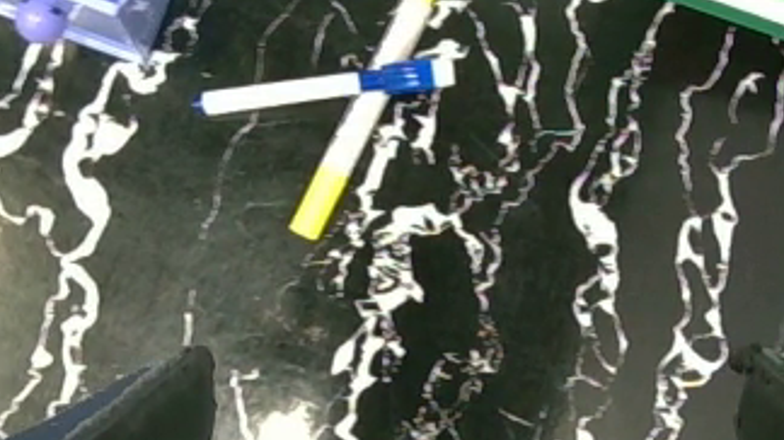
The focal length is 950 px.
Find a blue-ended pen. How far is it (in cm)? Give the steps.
Pixel: (424, 76)
Edge pixels: (194, 104), (453, 72)
Span in the image = √((453 - 194)² + (104 - 72)²) = 261 px
Physical span ≈ 11.2 cm
Distance = focal length × physical span / span in the image = 950 × 11.2 / 261 = 40.8 cm
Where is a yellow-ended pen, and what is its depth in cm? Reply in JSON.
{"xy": [412, 15], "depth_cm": 42.5}
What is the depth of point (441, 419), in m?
0.42
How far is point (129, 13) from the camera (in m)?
0.35
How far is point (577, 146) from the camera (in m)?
0.44
